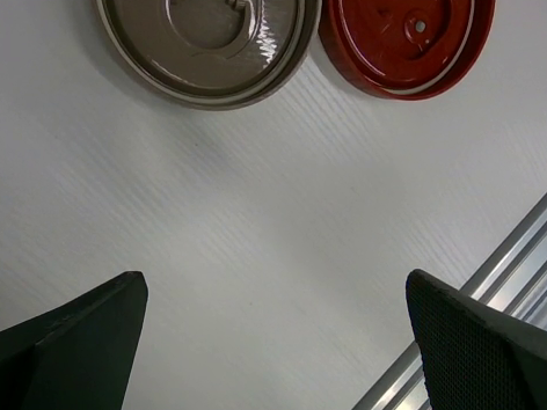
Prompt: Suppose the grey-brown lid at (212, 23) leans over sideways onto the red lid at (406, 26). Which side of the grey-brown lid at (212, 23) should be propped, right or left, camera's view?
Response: right

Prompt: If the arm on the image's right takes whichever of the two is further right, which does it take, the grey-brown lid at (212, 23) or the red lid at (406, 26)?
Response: the red lid

